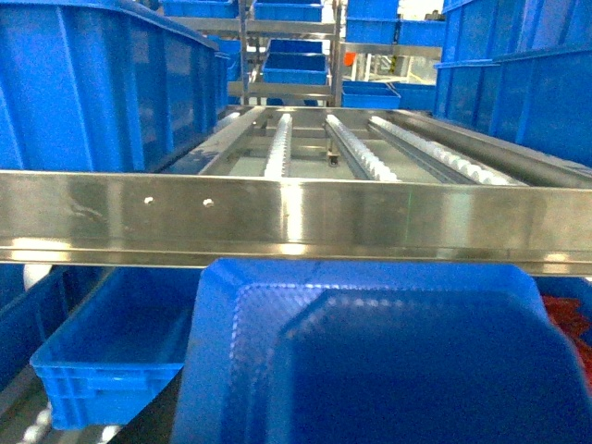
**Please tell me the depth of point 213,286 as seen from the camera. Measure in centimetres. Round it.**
The distance between the lens and point 213,286 is 8 cm.

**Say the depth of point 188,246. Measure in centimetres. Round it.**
The distance between the lens and point 188,246 is 38 cm.

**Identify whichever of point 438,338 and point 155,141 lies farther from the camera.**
From the camera's viewpoint, the farther of point 438,338 and point 155,141 is point 155,141.

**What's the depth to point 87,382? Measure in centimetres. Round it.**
The camera is separated from point 87,382 by 65 cm.

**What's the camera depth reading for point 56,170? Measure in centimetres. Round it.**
Looking through the camera, point 56,170 is about 37 cm away.

